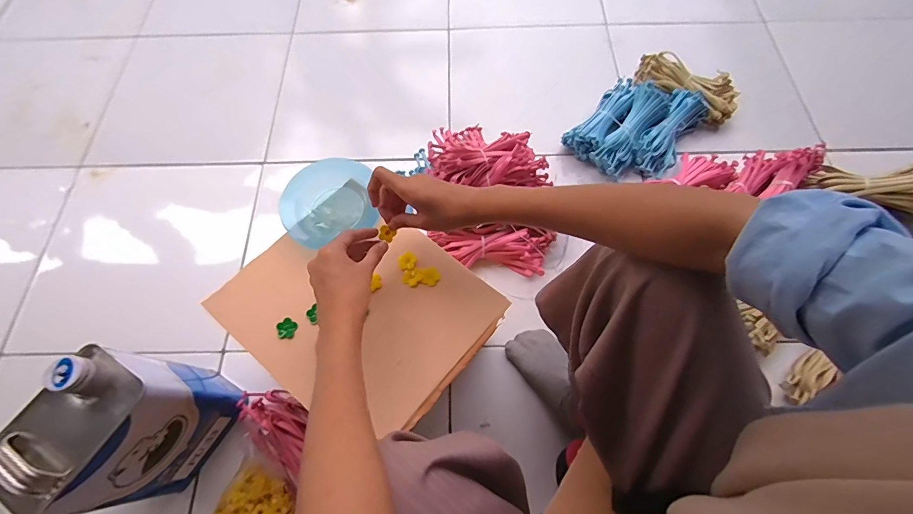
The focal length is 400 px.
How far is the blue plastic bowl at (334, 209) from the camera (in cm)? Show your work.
Edge pixels: (278, 211), (378, 212)
True size ≈ 13.0 cm
Size in pixels = √((378 − 278)² + (212 − 211)²) = 100 px
Distance = focal length × true size / size in pixels = 400 × 13.0 / 100 = 52.0 cm
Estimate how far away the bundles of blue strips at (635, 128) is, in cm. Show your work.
Edge pixels: (561, 142), (707, 106)
True size ≈ 31.1 cm
Size in pixels = √((707 − 561)² + (142 − 106)²) = 150 px
Distance = focal length × true size / size in pixels = 400 × 31.1 / 150 = 82.9 cm
